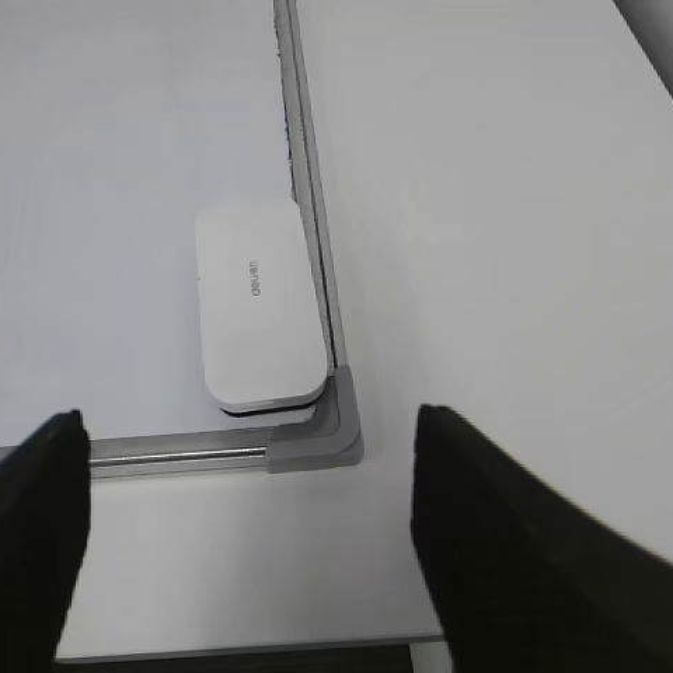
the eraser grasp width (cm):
5.9
